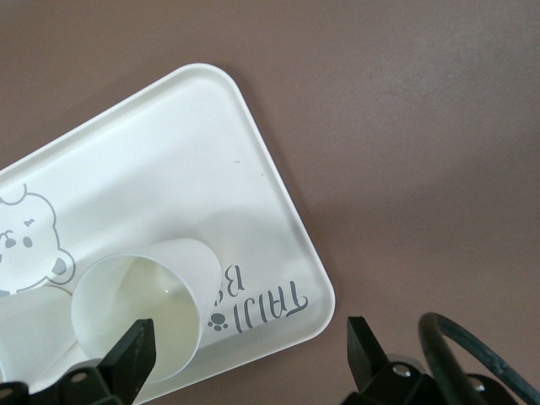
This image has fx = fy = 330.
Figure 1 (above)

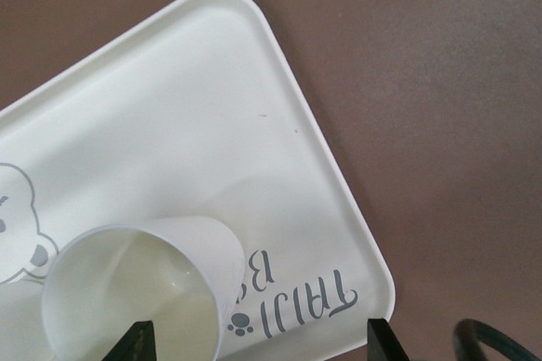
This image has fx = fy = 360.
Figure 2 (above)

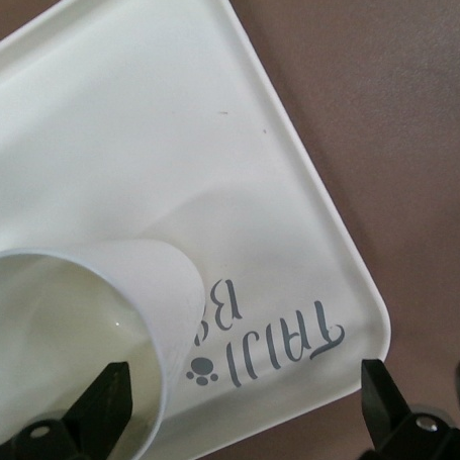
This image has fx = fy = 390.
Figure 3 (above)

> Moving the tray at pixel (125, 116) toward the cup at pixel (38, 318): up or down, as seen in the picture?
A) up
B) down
B
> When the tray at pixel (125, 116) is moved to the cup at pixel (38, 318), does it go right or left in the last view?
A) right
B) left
B
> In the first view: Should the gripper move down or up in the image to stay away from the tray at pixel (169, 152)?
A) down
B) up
A
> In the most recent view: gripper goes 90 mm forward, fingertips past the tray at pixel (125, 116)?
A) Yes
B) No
A
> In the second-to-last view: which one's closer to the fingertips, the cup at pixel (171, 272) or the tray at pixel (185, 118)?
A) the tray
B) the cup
B
